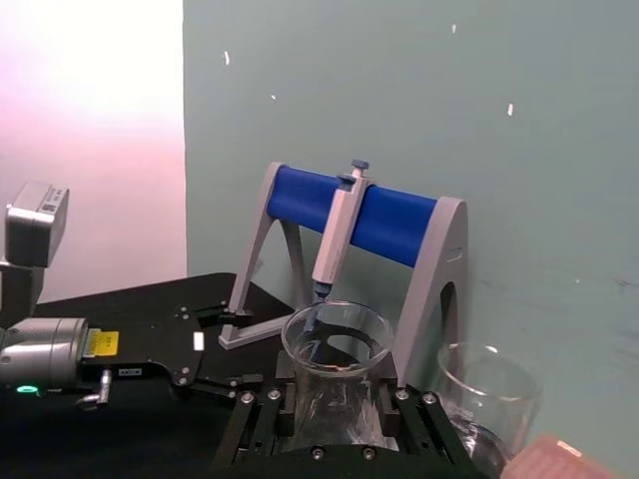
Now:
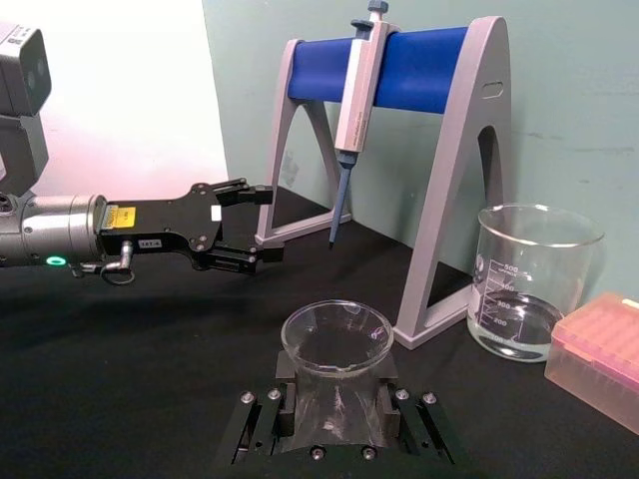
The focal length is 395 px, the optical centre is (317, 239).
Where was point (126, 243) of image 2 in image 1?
[106, 373]
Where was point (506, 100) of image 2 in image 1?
[464, 260]
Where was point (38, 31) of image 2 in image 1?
[67, 190]
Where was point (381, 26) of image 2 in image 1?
[362, 182]
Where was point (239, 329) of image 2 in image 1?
[203, 452]
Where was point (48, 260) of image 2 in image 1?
[19, 389]
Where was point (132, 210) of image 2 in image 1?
[115, 335]
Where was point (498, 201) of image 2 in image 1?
[454, 339]
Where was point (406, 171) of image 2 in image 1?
[369, 288]
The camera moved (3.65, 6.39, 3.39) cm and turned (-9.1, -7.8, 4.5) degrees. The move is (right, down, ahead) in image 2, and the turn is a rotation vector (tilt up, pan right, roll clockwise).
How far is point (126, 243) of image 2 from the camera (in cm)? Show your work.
Match in image 1: (106, 373)
Lens distortion: small
With the camera's turn undone = (106, 373) rotated by (9.1, 7.8, -4.5) degrees = (185, 313)
Shift in y = 313 - 243 = 70 px
Pixels from centre = 313 - 239 = 74 px
Depth = (focal length * move down - pixels from centre * move ahead) / shift = (395 * 6.39 - 74 * 3.39) / 70 = (2524.05 - 250.86) / 70 = 2273.19 / 70 = 32.5 cm
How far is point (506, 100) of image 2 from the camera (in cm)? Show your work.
Match in image 1: (464, 260)
Lens distortion: small
With the camera's turn undone = (464, 260) rotated by (9.1, 7.8, -4.5) degrees = (529, 182)
Shift in y = 182 - 100 = 82 px
Pixels from centre = 182 - 239 = -57 px
Depth = (focal length * move down - pixels from centre * move ahead) / shift = (395 * 6.39 - (-57) * 3.39) / 82 = (2524.05 - (-193.23)) / 82 = 2717.28 / 82 = 33.1 cm
